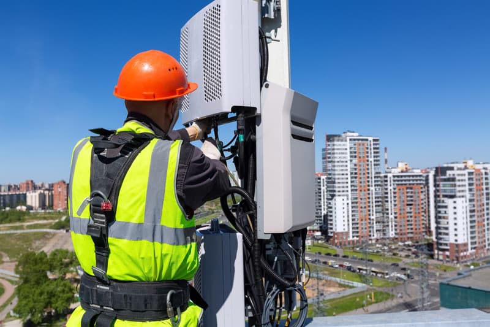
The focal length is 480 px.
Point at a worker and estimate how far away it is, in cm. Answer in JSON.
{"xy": [143, 204], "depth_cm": 156.9}
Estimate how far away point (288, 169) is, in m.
2.278
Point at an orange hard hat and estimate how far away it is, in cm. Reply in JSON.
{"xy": [152, 78], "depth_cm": 177.0}
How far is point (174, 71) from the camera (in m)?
1.825
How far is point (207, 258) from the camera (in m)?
2.171
